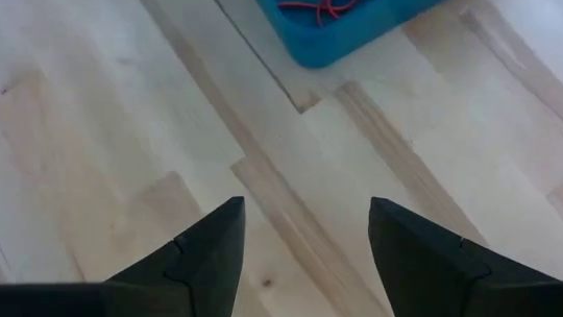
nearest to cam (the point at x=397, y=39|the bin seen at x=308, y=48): The bin seen at x=308, y=48
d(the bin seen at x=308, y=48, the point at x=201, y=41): 9.1cm
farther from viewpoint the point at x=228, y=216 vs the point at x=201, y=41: The point at x=201, y=41
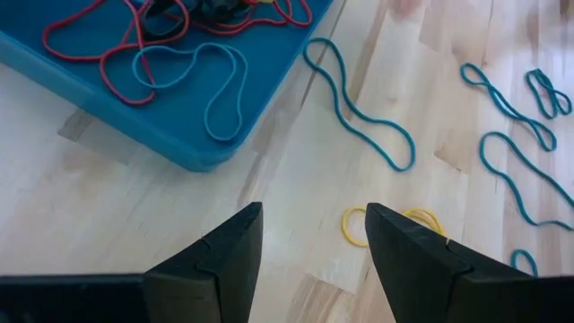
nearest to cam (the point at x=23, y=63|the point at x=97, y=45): The point at x=23, y=63
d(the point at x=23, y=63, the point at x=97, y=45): 4.7cm
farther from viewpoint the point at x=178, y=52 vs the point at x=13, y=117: The point at x=178, y=52
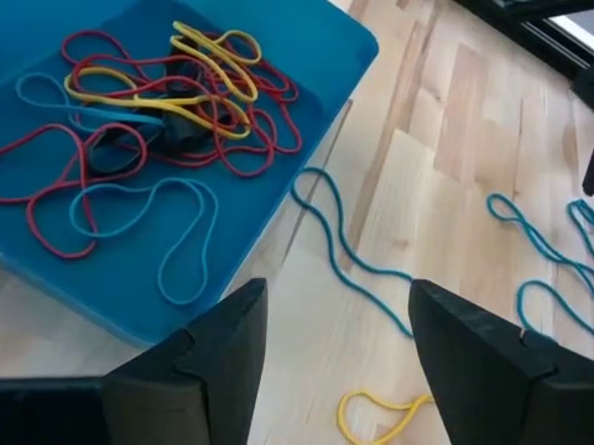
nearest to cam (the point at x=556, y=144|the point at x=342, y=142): The point at x=342, y=142
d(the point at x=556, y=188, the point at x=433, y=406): 28.5cm
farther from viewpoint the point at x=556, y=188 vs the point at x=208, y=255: The point at x=556, y=188
